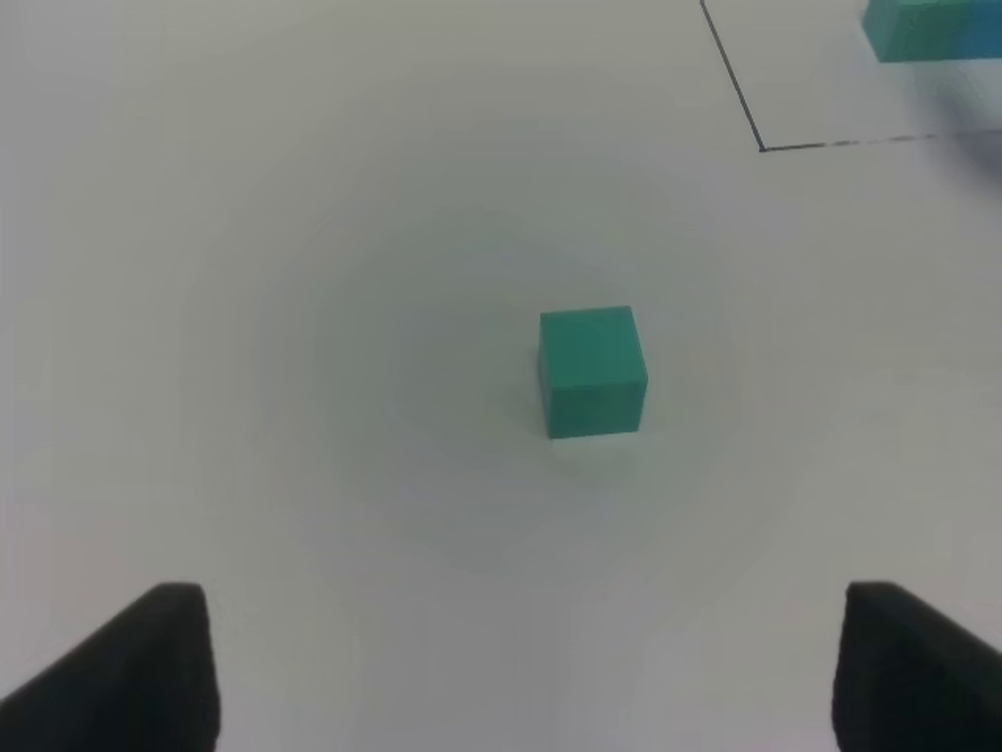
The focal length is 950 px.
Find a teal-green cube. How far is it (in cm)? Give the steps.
Position in the image: (592, 372)
Endpoints: (587, 309), (599, 434)
Size in pixels = sqrt((599 - 587)^2 + (434 - 309)^2) = 126 px
Real size: about 5.6 cm
Depth = focal length * real size / size in pixels = 950 * 5.6 / 126 = 42.2 cm
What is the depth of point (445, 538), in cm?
39.6
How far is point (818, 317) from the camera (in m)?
0.464
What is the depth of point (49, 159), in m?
0.530
